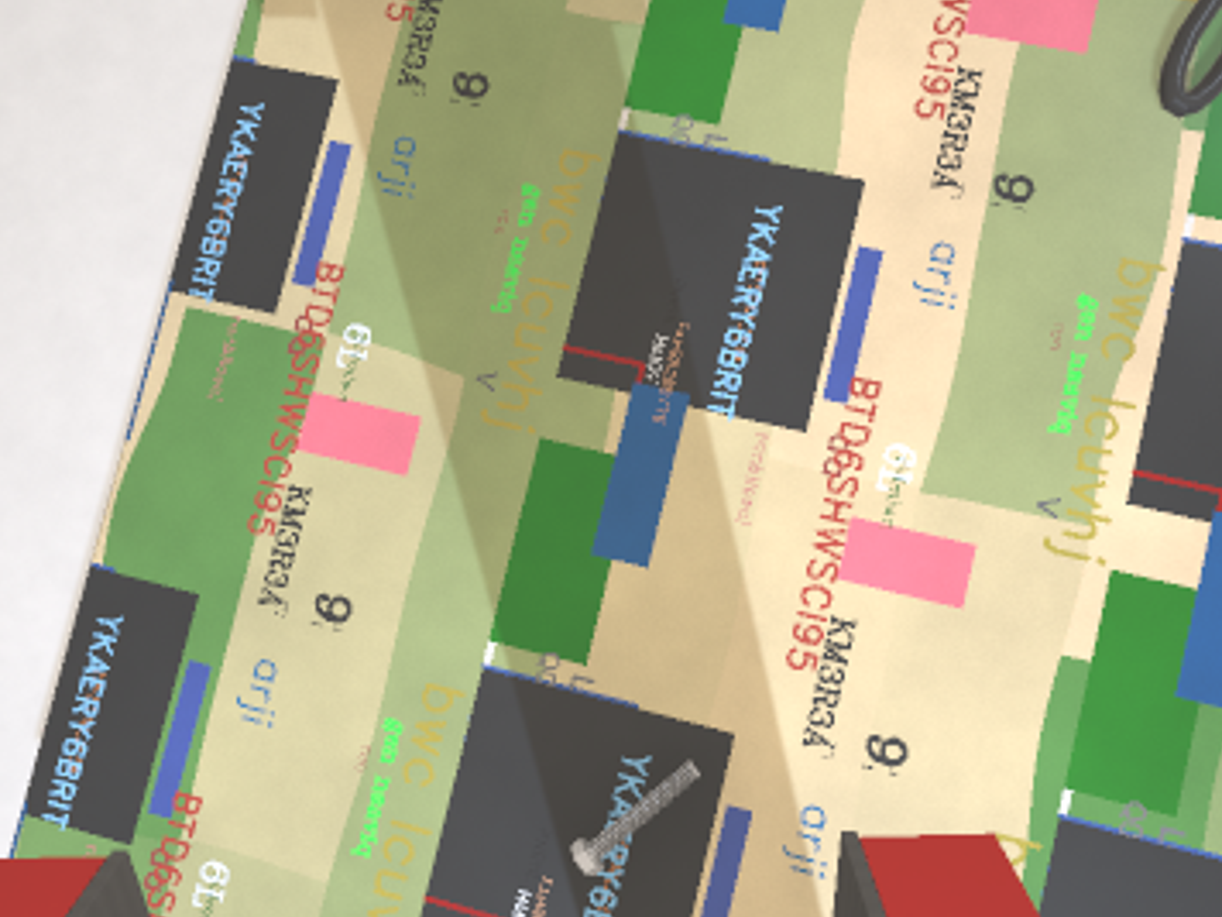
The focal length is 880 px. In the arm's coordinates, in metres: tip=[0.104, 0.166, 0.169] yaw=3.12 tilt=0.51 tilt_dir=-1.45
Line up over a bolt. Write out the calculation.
Bolt: at (629, 819)
Where the gripper would land: (630, 707)
Gap right in the image: about 0.000 m
Gap up in the image: about -0.031 m
Image right, in the arm's axes = (cos(yaw), sin(yaw)) = (cos(3.12), sin(3.12)) = (-1.000, 0.022)
Image up, in the arm's axes = (-sin(yaw), cos(yaw)) = (-0.022, -1.000)
Move = gap right * image right + gap up * image up = 0.000 * (-1.000, 0.022) + (-0.031) * (-0.022, -1.000) = (0.001, 0.031) m
Goal = tip + move = (0.104, 0.166) + (0.001, 0.031) = (0.105, 0.197) m
Length of the move = sqrt(0.001^2 + 0.031^2) = 0.031 m
Lined up before moving (within 0.02 m)? 0.031 >= 0.02, so no
